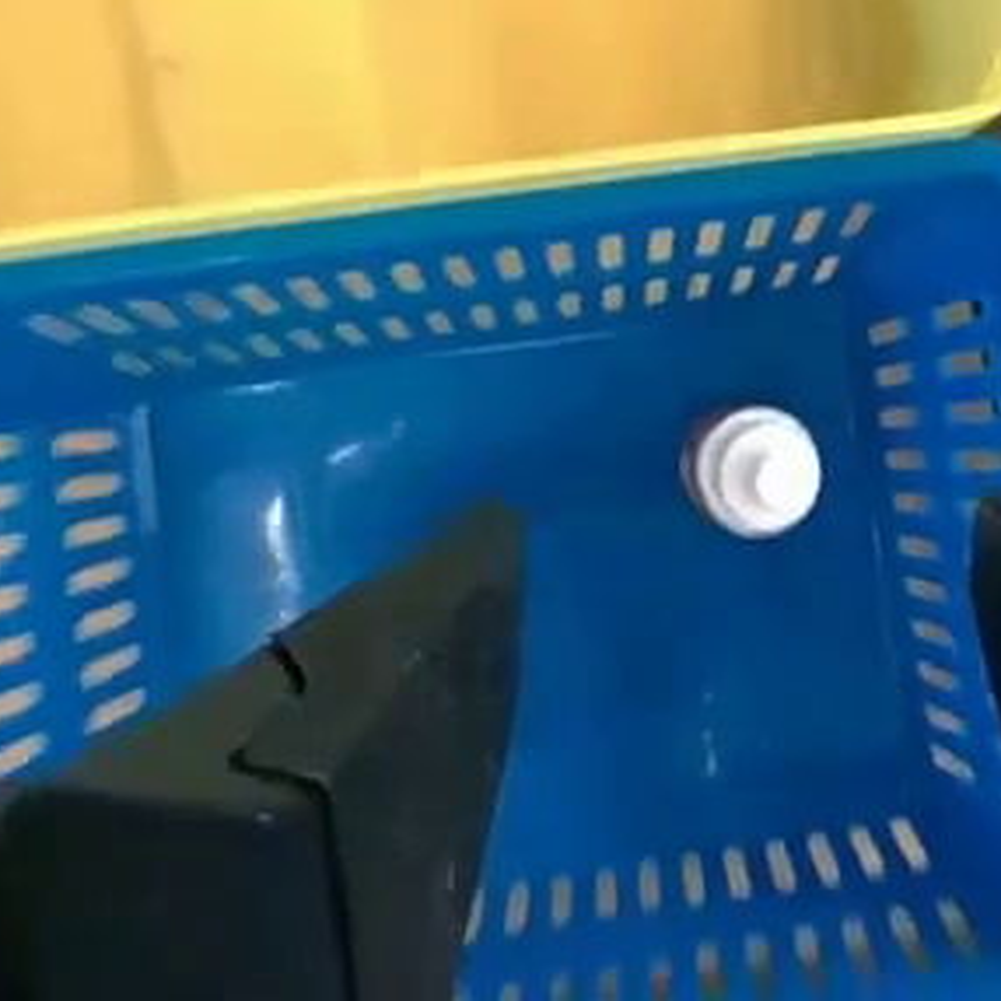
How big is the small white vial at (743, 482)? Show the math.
True size ≈ 1.8 cm
Endpoints: (712, 514), (801, 425)
Size in pixels = √((801 − 712)² + (514 − 425)²) = 126 px
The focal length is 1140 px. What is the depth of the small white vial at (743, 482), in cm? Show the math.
Distance from the camera = focal length × true size / size in pixels = 1140 × 1.8 / 126 = 16.3 cm
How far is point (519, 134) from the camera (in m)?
0.20
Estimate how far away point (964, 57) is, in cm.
17.2
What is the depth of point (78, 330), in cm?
15.5
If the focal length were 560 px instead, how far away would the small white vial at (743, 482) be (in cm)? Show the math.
Distance from the camera = focal length × true size / size in pixels = 560 × 1.8 / 126 = 8.0 cm
